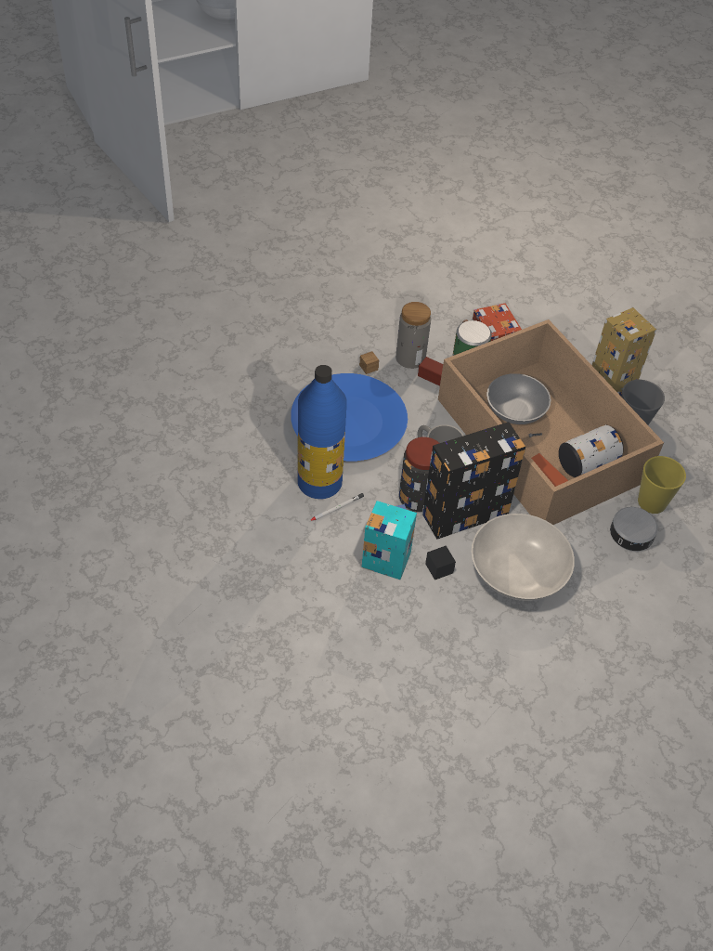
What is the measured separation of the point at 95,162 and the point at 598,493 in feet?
5.01

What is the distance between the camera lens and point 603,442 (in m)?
2.16

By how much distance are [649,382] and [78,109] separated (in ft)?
5.48

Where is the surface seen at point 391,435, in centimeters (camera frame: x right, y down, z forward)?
(7.0, -8.2, 222.9)

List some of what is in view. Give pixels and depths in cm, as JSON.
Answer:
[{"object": "box", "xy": [472, 479], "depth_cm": 197.9}]

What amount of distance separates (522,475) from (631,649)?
1.261 feet

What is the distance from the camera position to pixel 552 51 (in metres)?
3.19

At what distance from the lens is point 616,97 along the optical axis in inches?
120.22

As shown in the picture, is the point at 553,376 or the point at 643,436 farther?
the point at 553,376

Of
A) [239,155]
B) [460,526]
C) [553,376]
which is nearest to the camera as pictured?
[460,526]

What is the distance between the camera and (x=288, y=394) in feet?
7.56

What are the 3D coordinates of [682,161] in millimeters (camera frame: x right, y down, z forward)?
(854, -823, 2883)

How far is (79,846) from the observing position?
5.564 feet

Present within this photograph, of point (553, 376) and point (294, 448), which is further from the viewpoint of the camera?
point (553, 376)

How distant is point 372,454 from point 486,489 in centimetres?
27.1

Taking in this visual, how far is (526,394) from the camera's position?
231.6 centimetres

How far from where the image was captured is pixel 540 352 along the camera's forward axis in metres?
2.37

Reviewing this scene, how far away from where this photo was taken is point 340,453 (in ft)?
6.75
